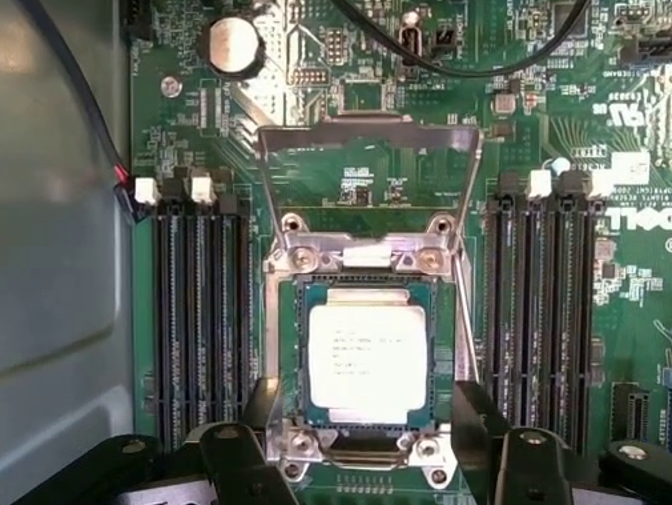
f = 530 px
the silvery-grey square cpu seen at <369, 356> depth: 0.19 metres
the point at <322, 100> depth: 0.19 metres
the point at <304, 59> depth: 0.19 metres
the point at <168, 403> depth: 0.20 metres
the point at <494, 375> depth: 0.19 metres
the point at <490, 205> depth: 0.19 metres
